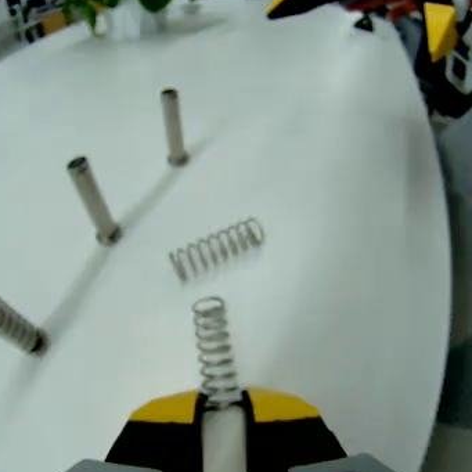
Give your best guess for how wide the spring at column 220, row 385 is.
1.6 centimetres
How distant is the spring at column 220, row 385 from the metal pin at column 78, row 168?
A. 35.3 centimetres
B. 60.7 centimetres
C. 12.0 centimetres
D. 20.6 centimetres
C.
What depth would a depth sensor at the camera report for the metal pin at column 78, row 168?
A. 6.8 centimetres
B. 22.8 centimetres
C. 12.5 centimetres
D. 3.7 centimetres
C.
